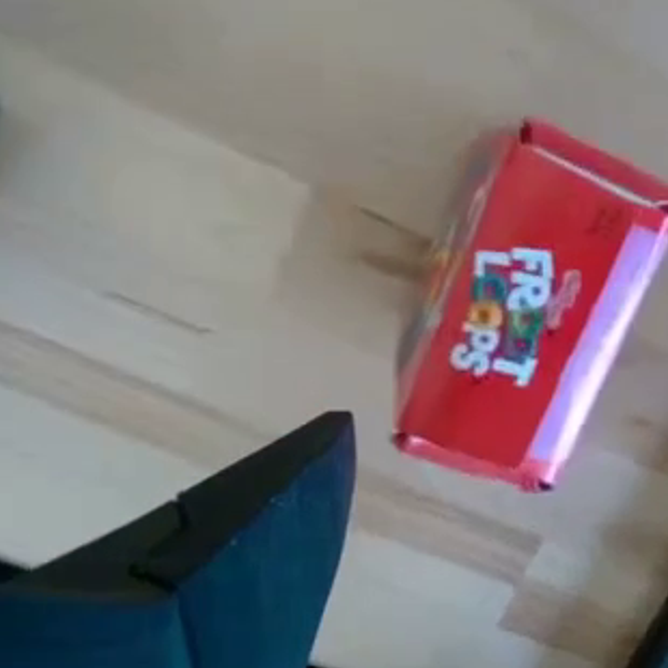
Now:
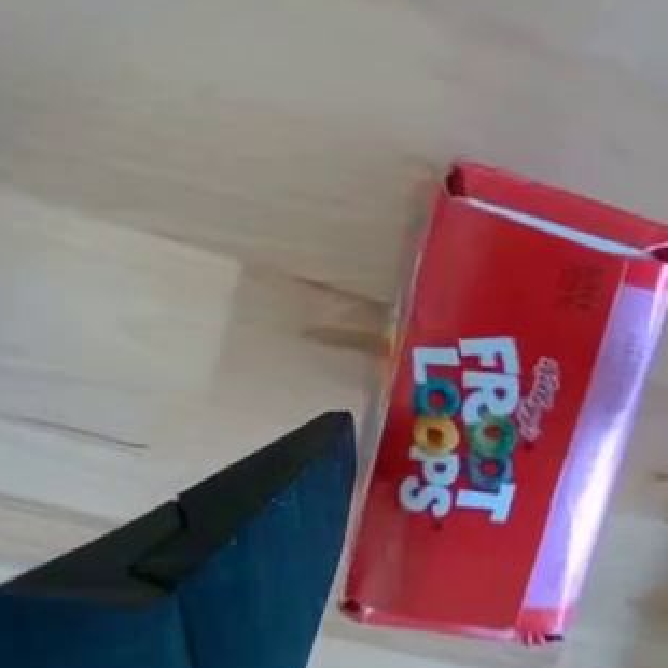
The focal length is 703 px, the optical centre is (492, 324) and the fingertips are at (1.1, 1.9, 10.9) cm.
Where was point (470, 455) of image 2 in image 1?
[508, 333]
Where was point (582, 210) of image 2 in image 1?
[615, 167]
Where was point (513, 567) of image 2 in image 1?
[525, 423]
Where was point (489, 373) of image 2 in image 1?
[530, 275]
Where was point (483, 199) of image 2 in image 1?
[544, 148]
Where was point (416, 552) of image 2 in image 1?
[458, 400]
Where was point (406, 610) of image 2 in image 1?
[443, 442]
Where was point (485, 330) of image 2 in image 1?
[532, 243]
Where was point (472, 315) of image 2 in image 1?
[524, 231]
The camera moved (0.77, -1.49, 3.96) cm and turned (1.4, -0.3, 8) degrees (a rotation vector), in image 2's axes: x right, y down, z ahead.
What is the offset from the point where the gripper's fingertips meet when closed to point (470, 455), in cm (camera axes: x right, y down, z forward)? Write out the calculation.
Same point in image 1: (508, 333)
Lens distortion: small
With the camera's turn undone = (508, 333) rotated by (-1.4, 0.3, -8) degrees = (514, 348)
Parallax in y = 348 - 455 = -107 px
Pixels from centre = 348 - 324 = 24 px
Depth = (focal length * move down - pixels from centre * move ahead) / parallax = (703 * (-1.49) - 24 * 3.96) / (-107) = (-1047.47 - 95.04) / (-107) = -1142.51 / (-107) = 10.7 cm
Right of the camera = (x - centre x) * depth / focal length = (470 - 492) * 10.7 / 703 = -0.3 cm
Down from the camera = (y - centre y) * depth / focal length = (455 - 324) * 10.7 / 703 = 2.0 cm
From the fingertips = (right, down, depth) - fingertips = (-0.3, 2.0, 10.7) - (1.1, 1.9, 10.9) = (-1.4, 0.1, -0.2) cm
Would closing now pinch that exact spot? yes
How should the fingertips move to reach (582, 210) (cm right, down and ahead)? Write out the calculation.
Same point in image 1: (615, 167)
Lens distortion: small
With the camera's turn undone = (615, 167) rotated by (-1.4, 0.3, -8) degrees = (596, 169)
Parallax in y = 169 - 210 = -41 px
Pixels from centre = 169 - 324 = -155 px
Depth = (focal length * move down - pixels from centre * move ahead) / parallax = (703 * (-1.49) - (-155) * 3.96) / (-41) = (-1047.47 - (-613.8)) / (-41) = -433.67 / (-41) = 10.6 cm
Right of the camera = (x - centre x) * depth / focal length = (582 - 492) * 10.6 / 703 = 1.4 cm
Down from the camera = (y - centre y) * depth / focal length = (210 - 324) * 10.6 / 703 = -1.7 cm
From the fingertips = (right, down, depth) - fingertips = (1.4, -1.7, 10.6) - (1.1, 1.9, 10.9) = (0.3, -3.6, -0.3) cm
Would closing now pinch that exact spot? no
